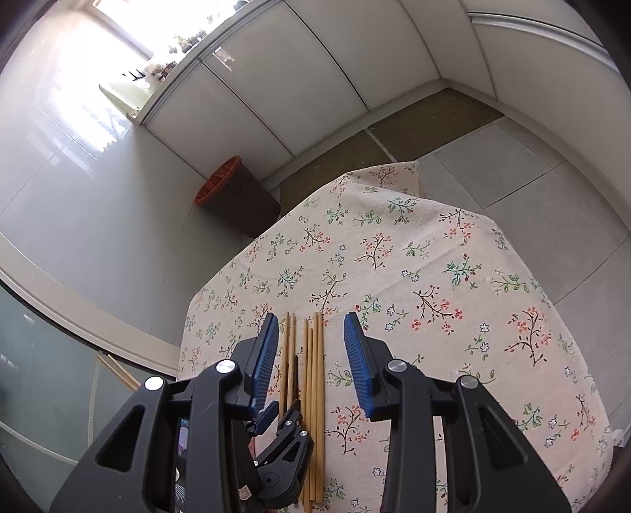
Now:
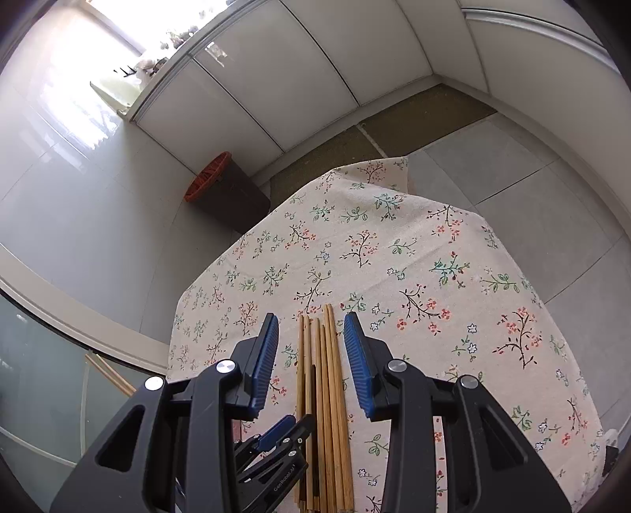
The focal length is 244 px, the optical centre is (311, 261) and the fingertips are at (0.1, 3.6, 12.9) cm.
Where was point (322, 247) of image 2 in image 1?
[336, 250]
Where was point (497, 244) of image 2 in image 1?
[507, 246]
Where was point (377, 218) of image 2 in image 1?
[391, 222]
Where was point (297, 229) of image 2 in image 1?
[311, 232]
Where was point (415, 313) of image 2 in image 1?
[429, 313]
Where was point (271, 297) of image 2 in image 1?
[285, 299]
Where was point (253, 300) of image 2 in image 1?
[267, 303]
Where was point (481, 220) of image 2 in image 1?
[492, 223]
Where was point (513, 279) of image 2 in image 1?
[523, 280]
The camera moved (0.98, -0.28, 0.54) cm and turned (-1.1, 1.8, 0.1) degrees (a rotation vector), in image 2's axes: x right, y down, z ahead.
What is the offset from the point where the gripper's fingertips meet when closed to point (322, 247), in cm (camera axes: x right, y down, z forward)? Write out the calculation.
In image 1: (336, 250)
Lens distortion: small
Without the rotation = (336, 250) rotated by (1.1, -1.8, -0.1) degrees = (328, 245)
Disparity in x = 328 - 322 = 6 px, too small to triangulate
Estimated depth ≈ 34.1 cm
Right of the camera = (x - centre x) * depth / focal length = (322 - 311) * 34.1 / 244 = 1.5 cm
Down from the camera = (y - centre y) * depth / focal length = (247 - 261) * 34.1 / 244 = -2.0 cm
Offset = (right, down, depth) - fingertips = (1.5, -2.0, 34.1) - (0.1, 3.6, 12.9) = (1.4, -5.6, 21.2) cm
Is that point where the fingertips would close? no
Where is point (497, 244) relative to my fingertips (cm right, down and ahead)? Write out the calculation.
In image 1: (507, 246)
Lens distortion: too large to triangulate
Estimated depth ≈ 21.6 cm
Right of the camera ≈ 21.1 cm
Down from the camera ≈ -1.9 cm
Offset = (right, down, depth) - fingertips = (21.1, -1.9, 21.6) - (0.1, 3.6, 12.9) = (21.0, -5.5, 8.7) cm
Is that point where the fingertips would close? no
